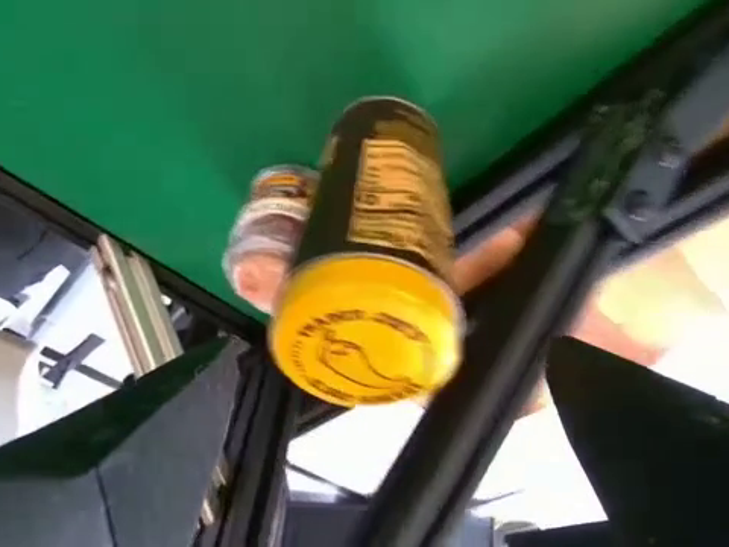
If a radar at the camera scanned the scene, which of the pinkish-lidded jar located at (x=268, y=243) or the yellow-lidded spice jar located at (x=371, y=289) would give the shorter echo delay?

the yellow-lidded spice jar

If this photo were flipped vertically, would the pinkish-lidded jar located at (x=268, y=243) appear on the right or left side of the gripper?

left

